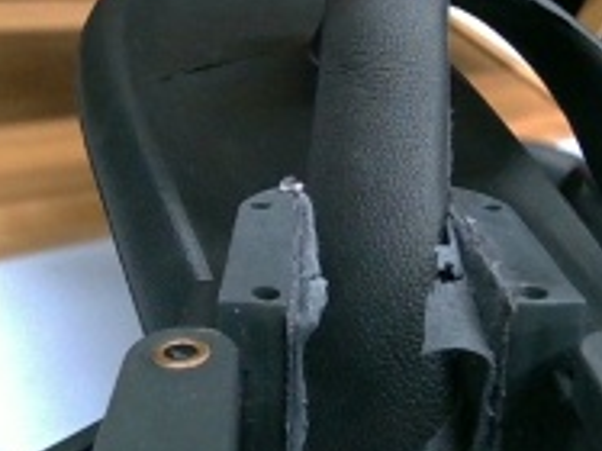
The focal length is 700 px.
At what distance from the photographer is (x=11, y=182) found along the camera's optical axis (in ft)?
0.970

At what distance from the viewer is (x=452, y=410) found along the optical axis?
3.52 inches

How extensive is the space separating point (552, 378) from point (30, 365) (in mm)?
201

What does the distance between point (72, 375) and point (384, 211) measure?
0.170 metres

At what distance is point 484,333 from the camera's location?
8.4 centimetres

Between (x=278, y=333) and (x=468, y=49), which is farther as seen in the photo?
(x=468, y=49)

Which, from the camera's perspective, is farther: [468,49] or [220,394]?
[468,49]

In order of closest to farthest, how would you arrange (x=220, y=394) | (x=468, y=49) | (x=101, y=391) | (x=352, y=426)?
(x=220, y=394) → (x=352, y=426) → (x=101, y=391) → (x=468, y=49)

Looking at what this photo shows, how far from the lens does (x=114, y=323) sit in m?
0.259

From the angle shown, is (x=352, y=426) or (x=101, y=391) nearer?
(x=352, y=426)

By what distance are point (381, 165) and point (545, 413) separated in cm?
4.6

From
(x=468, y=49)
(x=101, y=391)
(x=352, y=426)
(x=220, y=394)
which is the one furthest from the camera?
(x=468, y=49)

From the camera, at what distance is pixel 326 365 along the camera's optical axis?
9.4 centimetres

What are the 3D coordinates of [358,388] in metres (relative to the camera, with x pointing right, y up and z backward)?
(0.008, -0.021, -0.092)

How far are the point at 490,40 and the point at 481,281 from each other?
0.505 m

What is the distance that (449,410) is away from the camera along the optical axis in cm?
8.9

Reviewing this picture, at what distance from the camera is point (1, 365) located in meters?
0.234

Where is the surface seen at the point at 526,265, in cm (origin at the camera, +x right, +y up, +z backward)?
(2.8, -0.5, -8.6)

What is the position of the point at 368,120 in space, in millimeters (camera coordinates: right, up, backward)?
(11, 18, -117)

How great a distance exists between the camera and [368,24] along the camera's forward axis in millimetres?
134

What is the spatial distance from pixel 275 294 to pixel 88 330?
19.2 centimetres

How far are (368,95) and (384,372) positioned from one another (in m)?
0.051

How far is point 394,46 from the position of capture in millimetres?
129
